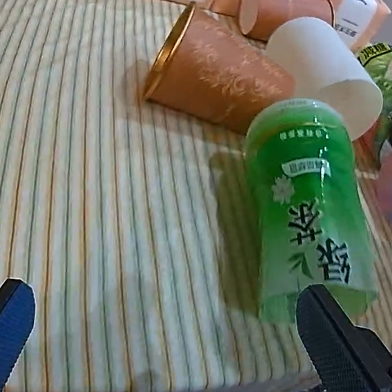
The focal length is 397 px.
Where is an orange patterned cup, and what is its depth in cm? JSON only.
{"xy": [216, 72], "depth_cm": 23.2}
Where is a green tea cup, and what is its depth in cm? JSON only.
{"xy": [306, 204], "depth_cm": 18.1}
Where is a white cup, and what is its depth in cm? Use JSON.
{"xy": [325, 66], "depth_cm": 26.3}
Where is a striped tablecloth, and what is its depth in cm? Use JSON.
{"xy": [68, 156], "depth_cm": 22.2}
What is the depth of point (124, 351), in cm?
16.5
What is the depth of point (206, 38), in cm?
22.8
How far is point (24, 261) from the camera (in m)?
0.175
